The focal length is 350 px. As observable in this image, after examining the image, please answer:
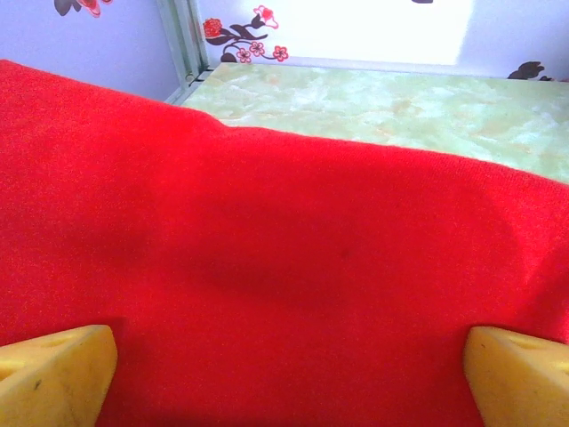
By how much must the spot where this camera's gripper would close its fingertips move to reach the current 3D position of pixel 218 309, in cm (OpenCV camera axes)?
(-1.9, -0.3, 0.1)

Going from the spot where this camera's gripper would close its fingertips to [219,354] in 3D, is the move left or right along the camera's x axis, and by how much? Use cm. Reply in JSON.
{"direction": "left", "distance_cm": 1.8}

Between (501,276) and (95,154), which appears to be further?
(95,154)

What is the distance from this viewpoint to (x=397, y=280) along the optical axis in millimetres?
96

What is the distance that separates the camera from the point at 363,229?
0.332 ft

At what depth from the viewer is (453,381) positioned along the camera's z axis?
9.0 cm

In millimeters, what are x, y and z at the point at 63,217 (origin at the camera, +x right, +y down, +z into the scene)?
(-67, 1, 104)

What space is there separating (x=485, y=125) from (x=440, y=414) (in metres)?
0.281

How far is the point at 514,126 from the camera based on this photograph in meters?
0.297

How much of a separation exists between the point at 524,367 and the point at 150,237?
3.86 inches

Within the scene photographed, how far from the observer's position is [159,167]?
0.373 feet

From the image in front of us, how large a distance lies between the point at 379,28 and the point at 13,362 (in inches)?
16.99

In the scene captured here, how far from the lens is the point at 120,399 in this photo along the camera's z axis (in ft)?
0.292

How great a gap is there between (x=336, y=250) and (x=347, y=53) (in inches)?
15.10

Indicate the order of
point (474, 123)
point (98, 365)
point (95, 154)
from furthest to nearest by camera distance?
point (474, 123), point (95, 154), point (98, 365)

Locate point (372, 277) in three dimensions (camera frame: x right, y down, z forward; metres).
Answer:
(0.024, 0.018, 0.097)

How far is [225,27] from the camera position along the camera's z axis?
44.1 cm

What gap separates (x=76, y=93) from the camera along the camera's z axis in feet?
0.439

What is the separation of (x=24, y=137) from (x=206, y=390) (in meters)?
0.104

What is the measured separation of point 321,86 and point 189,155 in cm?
28.7

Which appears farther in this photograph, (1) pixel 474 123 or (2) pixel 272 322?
(1) pixel 474 123

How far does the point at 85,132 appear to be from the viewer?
0.395 ft

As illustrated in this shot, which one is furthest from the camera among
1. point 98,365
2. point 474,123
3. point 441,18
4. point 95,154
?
point 441,18

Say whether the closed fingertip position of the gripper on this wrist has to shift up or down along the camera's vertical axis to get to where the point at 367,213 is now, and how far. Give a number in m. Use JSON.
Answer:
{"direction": "up", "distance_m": 0.030}

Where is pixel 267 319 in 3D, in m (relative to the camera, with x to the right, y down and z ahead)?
(-0.005, 0.029, 0.095)

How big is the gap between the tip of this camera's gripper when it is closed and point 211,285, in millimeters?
24

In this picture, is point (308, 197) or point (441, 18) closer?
point (308, 197)
